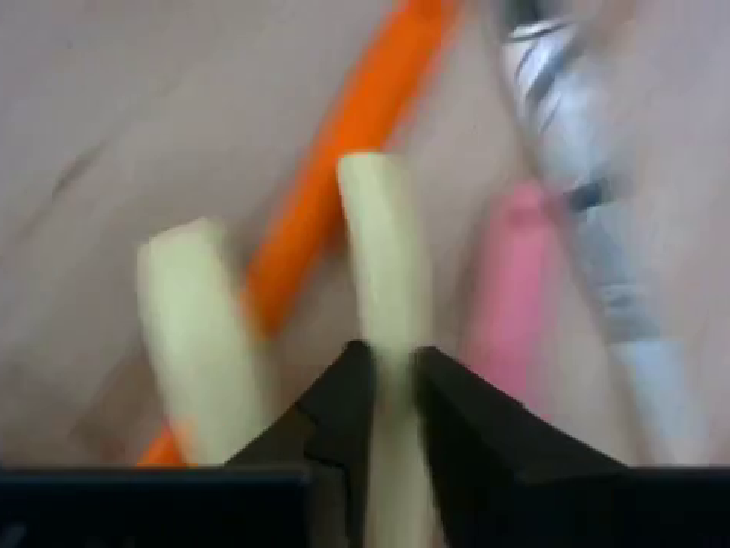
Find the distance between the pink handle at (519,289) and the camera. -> roughly 12.3 cm
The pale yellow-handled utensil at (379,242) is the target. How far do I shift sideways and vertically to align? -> left: 0.3 cm / up: 2.5 cm
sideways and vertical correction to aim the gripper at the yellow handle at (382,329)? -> left: 0.3 cm / up: 0.8 cm
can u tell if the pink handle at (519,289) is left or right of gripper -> right
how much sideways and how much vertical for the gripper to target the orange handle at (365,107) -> left: 0.6 cm / up: 5.4 cm
